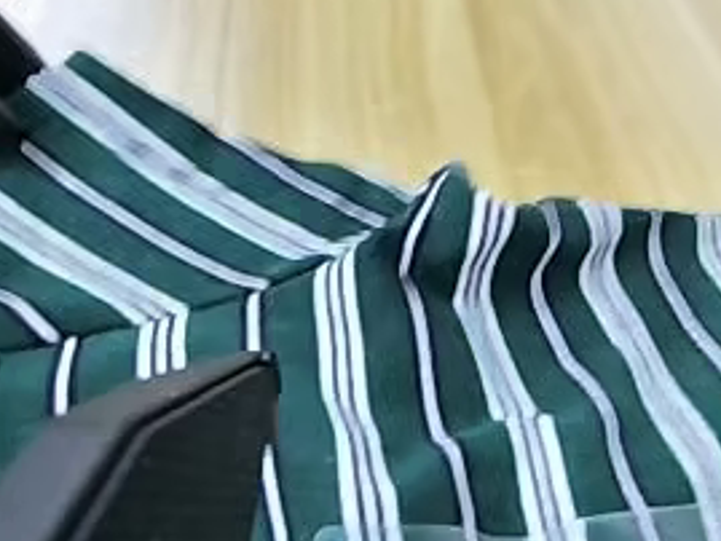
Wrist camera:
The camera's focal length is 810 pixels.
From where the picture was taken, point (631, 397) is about 0.173 m away.
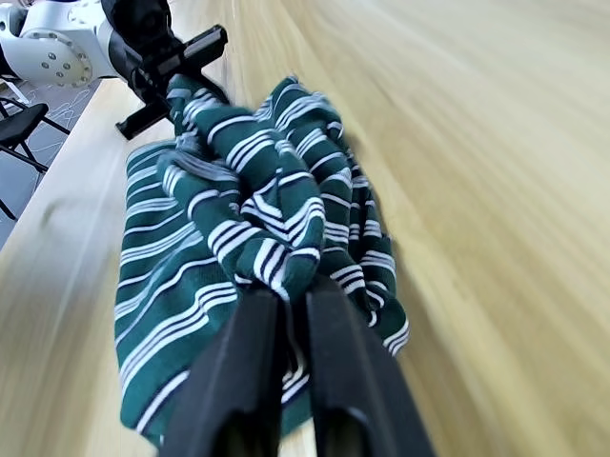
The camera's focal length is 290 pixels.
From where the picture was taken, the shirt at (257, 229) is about 0.103 m away.
